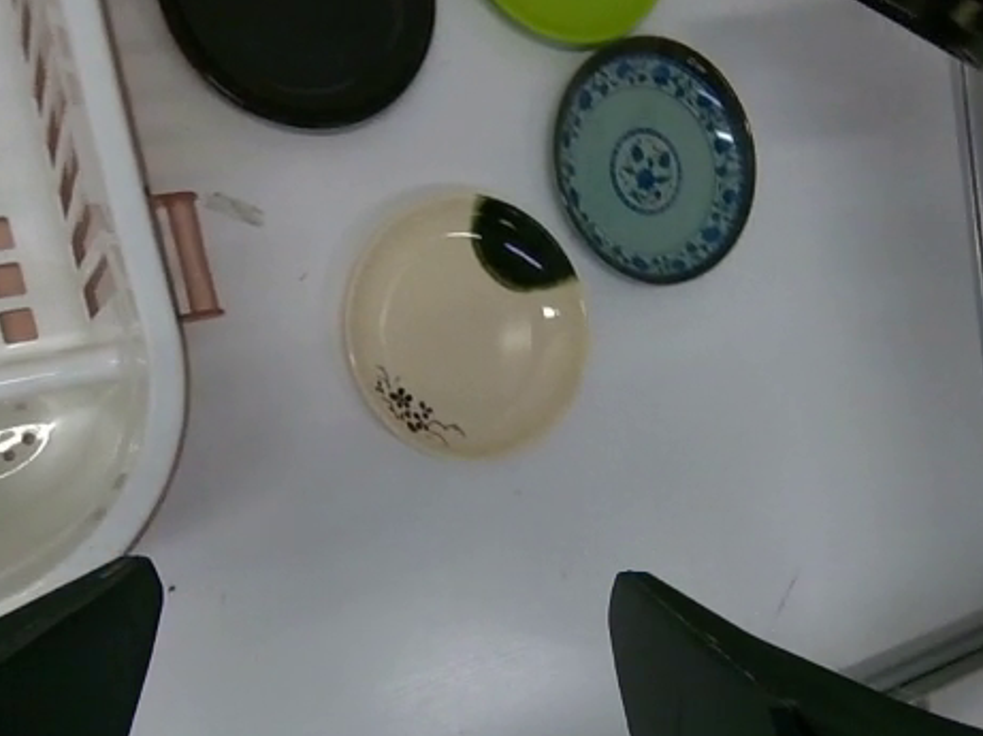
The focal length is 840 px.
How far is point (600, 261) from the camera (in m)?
0.523
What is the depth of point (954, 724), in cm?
8.0
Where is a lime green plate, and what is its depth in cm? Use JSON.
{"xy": [563, 3], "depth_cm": 49.5}
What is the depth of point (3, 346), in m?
0.398
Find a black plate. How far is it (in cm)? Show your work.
Location: (312, 45)
Opposite edges: (180, 48), (427, 48)
Size in the image = 427 − 180 = 247 px
True size ≈ 13.3 cm
Depth = focal length × true size ÷ size in the image = 840 × 13.3 ÷ 247 = 45.2 cm
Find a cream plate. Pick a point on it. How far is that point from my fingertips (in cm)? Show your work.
Where the fingertips would meet: at (379, 579), depth ≈ 14.9 cm
Cream plate: at (463, 316), depth ≈ 48.9 cm
Forward = object depth − fingertip depth = 48.9 − 14.9 = 34.0 cm
Right of the fingertips ≈ 3.5 cm
Down from the fingertips ≈ -11.5 cm
Straight-line distance = √(forward² + right² + down²) = √(34.0² + 3.5² + (-11.5)²) = 36.1 cm
